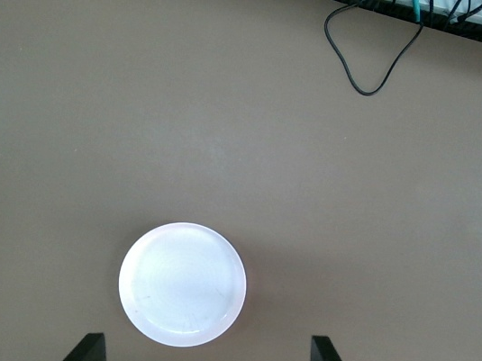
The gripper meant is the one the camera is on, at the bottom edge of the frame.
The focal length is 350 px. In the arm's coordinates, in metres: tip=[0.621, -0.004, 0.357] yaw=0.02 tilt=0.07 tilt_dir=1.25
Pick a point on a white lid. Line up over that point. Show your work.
White lid: at (181, 279)
Spot straight below the gripper: (219, 247)
Offset right in the picture ≈ -0.057 m
Offset up in the picture ≈ -0.049 m
Picture right, in the arm's axes = (cos(yaw), sin(yaw)) = (cos(0.02), sin(0.02)) = (1.000, 0.020)
Picture up, in the arm's axes = (-sin(yaw), cos(yaw)) = (-0.020, 1.000)
Move = offset right × picture right + offset up × picture up = -0.057 × (1.000, 0.020) + (-0.049) × (-0.020, 1.000) = (-0.056, -0.050) m
Goal = tip + move = (0.621, -0.004) + (-0.056, -0.050) = (0.565, -0.054) m
Distance to move = √((-0.056)² + (-0.050)²) = 0.075 m
Already lined up (within 0.02 m)? 0.075 ≥ 0.02, so no
